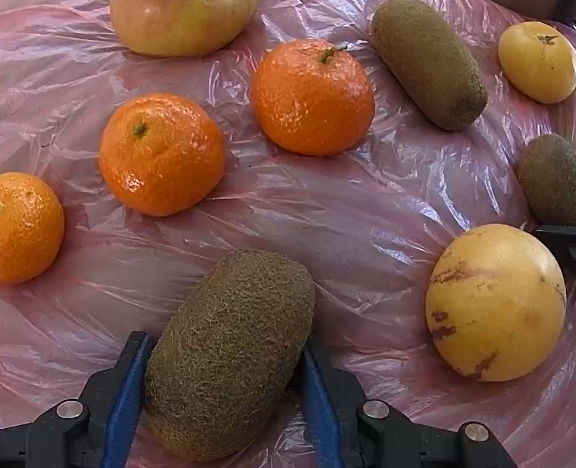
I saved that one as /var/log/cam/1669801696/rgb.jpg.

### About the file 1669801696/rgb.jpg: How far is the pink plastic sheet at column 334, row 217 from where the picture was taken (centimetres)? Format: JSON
{"answer_cm": 12.3}

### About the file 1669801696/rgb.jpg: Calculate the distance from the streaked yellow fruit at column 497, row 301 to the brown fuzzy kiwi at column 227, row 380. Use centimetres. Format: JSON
{"answer_cm": 7.6}

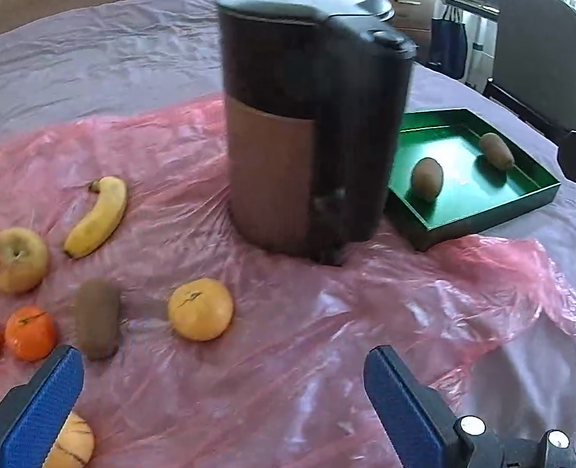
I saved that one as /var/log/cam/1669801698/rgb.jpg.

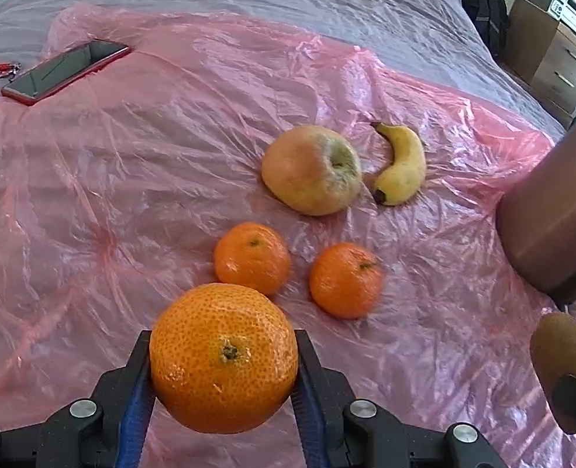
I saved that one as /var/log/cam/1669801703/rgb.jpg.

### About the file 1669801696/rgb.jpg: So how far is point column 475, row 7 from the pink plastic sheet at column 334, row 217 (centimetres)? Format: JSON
{"answer_cm": 19.6}

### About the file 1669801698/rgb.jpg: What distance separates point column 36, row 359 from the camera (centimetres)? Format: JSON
{"answer_cm": 23.2}

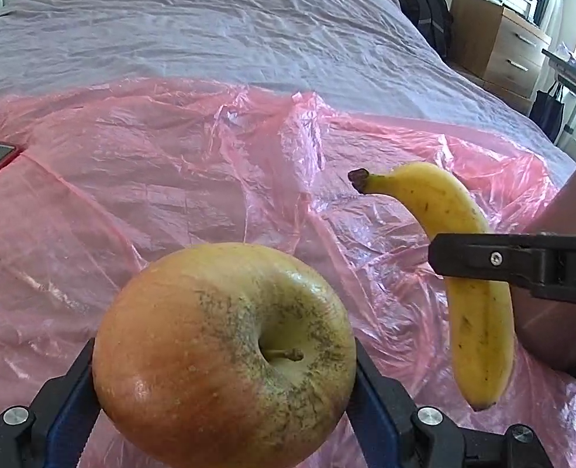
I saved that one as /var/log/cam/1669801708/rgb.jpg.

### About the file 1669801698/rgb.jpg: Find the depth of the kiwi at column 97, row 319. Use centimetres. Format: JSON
{"answer_cm": 25.0}

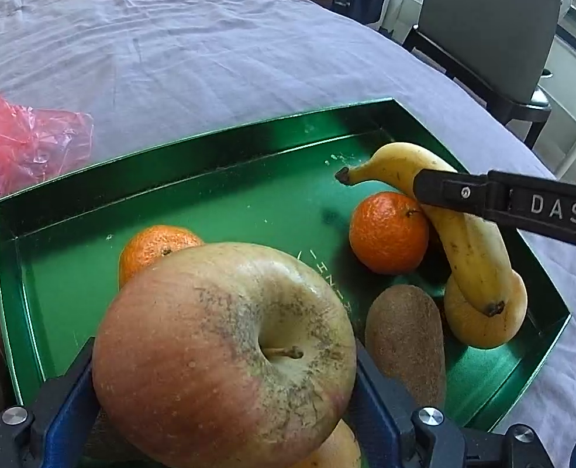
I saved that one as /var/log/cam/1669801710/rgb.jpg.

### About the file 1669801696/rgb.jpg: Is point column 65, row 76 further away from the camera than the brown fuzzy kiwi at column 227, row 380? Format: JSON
{"answer": true}

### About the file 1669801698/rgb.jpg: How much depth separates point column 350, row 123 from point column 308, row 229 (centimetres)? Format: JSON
{"answer_cm": 13.1}

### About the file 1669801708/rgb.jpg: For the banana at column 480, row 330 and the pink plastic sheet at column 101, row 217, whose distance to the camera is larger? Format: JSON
{"answer": "pink plastic sheet"}

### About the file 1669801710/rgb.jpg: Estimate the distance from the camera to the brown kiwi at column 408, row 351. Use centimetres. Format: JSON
{"answer_cm": 14.7}

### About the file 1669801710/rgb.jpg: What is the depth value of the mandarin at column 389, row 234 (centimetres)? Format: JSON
{"answer_cm": 18.2}

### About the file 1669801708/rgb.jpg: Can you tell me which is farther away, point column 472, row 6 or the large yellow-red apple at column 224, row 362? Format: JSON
{"answer": "point column 472, row 6"}

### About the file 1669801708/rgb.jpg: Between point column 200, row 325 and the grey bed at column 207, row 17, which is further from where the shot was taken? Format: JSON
{"answer": "grey bed at column 207, row 17"}

